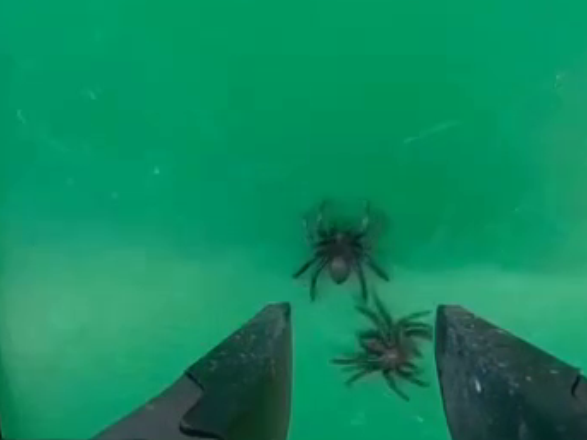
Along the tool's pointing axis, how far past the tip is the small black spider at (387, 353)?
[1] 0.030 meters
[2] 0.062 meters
[2]
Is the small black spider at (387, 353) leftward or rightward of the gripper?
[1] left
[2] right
[2]
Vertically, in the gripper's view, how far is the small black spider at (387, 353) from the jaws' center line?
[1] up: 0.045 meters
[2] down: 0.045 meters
[2]
